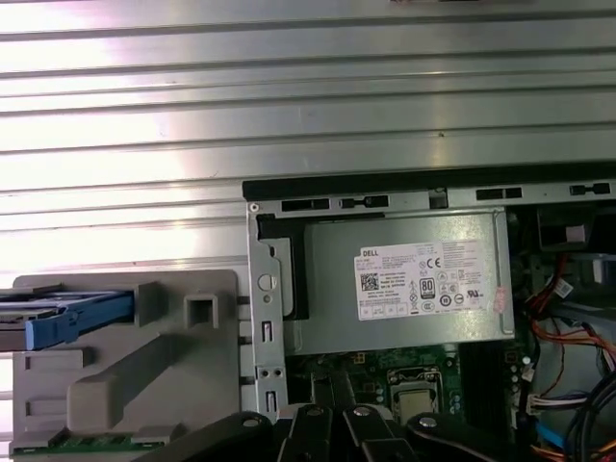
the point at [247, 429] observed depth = 9.7cm
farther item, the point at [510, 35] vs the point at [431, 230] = the point at [510, 35]
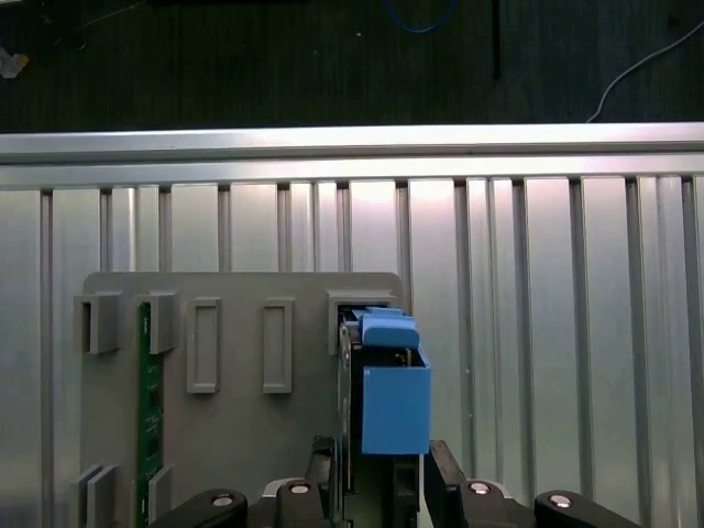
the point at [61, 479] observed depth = 28.1cm
